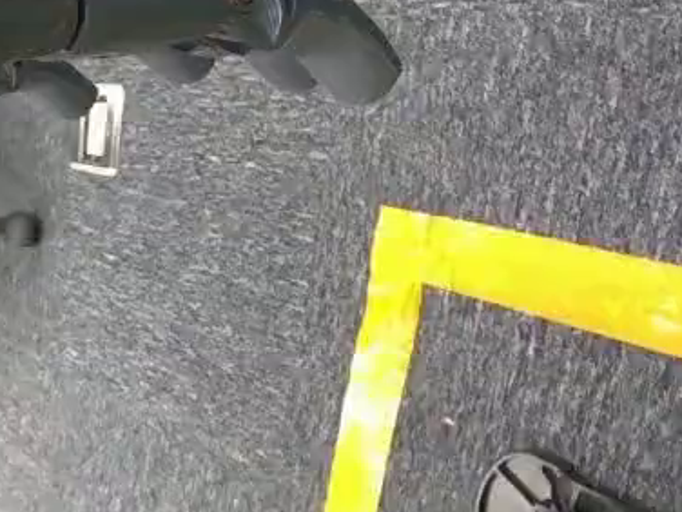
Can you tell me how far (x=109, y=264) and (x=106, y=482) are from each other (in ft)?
1.089

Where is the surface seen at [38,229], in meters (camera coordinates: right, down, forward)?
(-0.484, -0.044, 1.191)

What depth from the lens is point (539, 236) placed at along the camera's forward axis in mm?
682

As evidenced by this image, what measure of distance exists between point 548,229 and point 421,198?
0.402 feet

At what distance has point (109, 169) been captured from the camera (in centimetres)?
105.8

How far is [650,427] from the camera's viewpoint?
633mm

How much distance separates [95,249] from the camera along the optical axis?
109.2 centimetres

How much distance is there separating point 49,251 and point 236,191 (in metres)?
0.431

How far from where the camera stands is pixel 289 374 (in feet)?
2.838

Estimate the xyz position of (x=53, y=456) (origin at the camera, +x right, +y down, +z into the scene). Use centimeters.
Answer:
(-47.2, 33.1, 120.7)

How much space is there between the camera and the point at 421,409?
2.492 ft

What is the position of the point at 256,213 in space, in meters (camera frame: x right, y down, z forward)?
(-0.098, -0.048, 0.885)

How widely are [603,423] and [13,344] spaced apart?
0.978 metres

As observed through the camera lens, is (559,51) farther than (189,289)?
No

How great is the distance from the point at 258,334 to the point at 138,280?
235 millimetres

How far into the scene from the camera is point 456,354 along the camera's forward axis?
0.735 m

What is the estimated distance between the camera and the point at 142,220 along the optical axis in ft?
3.334

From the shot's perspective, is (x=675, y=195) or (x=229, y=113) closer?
(x=675, y=195)

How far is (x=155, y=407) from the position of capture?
102.6cm

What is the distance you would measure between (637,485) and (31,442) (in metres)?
0.980
